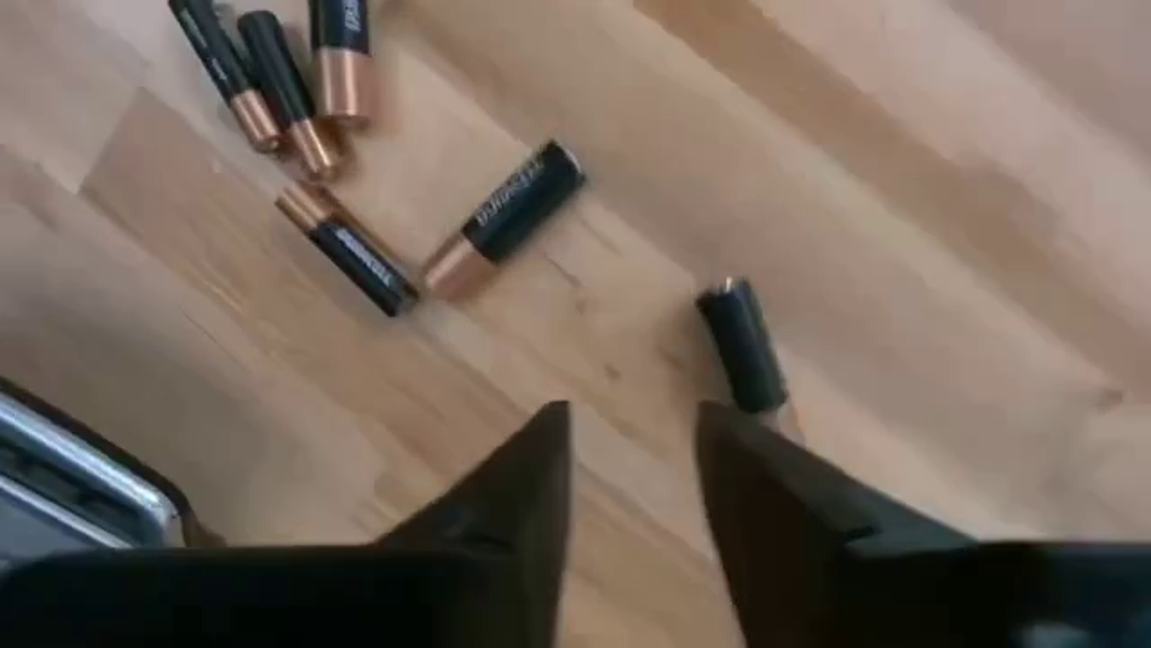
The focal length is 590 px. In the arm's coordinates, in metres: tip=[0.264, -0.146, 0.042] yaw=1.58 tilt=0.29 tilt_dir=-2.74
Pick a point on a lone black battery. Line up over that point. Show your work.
Lone black battery: at (741, 348)
Where the gripper would land: (645, 379)
Error right in the picture ~ 0.024 m
Error up in the picture ~ 0.010 m
Picture right, in the arm's axes = (cos(yaw), sin(yaw)) = (cos(1.58), sin(1.58)) = (-0.009, 1.000)
Picture up, in the arm's axes = (-sin(yaw), cos(yaw)) = (-1.000, -0.009)
Move = error right * picture right + error up * picture up = 0.024 * (-0.009, 1.000) + 0.010 * (-1.000, -0.009) = (-0.010, 0.024) m
Goal = tip + move = (0.264, -0.146) + (-0.010, 0.024) = (0.254, -0.122) m
Length of the move = sqrt((-0.010)**2 + 0.024**2) = 0.026 m
Lined up before moving (within 0.02 m)? 0.026 >= 0.02, so no
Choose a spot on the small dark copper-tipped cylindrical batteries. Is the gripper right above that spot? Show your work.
Small dark copper-tipped cylindrical batteries: at (315, 148)
Where the gripper would land: (645, 379)
Error right in the picture ~ -0.086 m
Error up in the picture ~ 0.061 m
Picture right, in the arm's axes = (cos(yaw), sin(yaw)) = (cos(1.58), sin(1.58)) = (-0.009, 1.000)
Picture up, in the arm's axes = (-sin(yaw), cos(yaw)) = (-1.000, -0.009)
Move = error right * picture right + error up * picture up = -0.086 * (-0.009, 1.000) + 0.061 * (-1.000, -0.009) = (-0.060, -0.087) m
Goal = tip + move = (0.264, -0.146) + (-0.060, -0.087) = (0.204, -0.233) m
Length of the move = sqrt((-0.060)**2 + (-0.087)**2) = 0.106 m
Lined up (within 0.02 m)? 0.106 >= 0.02, so no
